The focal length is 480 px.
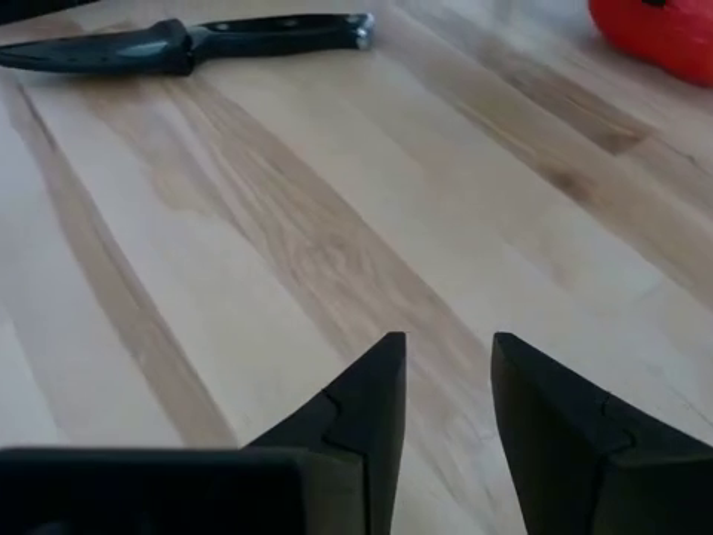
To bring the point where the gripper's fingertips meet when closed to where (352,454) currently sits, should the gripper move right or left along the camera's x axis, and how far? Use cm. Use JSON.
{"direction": "left", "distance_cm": 2.2}

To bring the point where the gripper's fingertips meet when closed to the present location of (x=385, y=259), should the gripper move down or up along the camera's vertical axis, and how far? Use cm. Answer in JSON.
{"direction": "up", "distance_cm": 2.3}

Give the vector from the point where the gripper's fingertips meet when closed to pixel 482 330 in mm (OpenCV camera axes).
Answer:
(27, 5, 75)

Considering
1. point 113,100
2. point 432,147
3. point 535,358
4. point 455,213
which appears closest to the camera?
point 535,358

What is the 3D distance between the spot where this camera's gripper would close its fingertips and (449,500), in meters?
0.067

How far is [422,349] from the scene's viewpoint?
0.584 feet

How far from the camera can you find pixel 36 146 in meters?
0.243

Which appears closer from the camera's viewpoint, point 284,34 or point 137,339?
point 137,339

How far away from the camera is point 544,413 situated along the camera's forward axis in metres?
0.072

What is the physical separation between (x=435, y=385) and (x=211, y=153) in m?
0.154

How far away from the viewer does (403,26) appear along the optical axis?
309 mm

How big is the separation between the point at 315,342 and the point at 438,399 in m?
0.049

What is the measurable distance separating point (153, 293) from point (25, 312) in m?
0.044

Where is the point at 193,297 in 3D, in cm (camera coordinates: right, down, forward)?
(-6.2, 1.2, 19.3)

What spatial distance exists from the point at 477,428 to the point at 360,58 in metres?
0.223

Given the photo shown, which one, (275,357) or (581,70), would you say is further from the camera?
(581,70)

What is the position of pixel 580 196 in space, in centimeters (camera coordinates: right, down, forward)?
(10.7, -3.4, 22.2)

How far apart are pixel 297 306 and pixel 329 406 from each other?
12.1 cm

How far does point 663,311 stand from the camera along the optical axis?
185 mm

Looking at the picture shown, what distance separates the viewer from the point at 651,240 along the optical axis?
0.207 meters

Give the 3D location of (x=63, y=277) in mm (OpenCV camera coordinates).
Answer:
(-113, 4, 199)

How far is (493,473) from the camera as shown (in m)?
0.152

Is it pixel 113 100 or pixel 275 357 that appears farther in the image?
pixel 113 100

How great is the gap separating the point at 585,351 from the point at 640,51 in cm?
21.0

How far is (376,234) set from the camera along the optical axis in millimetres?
210

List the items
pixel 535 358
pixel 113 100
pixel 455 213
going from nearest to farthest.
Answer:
pixel 535 358 → pixel 455 213 → pixel 113 100

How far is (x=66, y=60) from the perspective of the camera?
262 millimetres
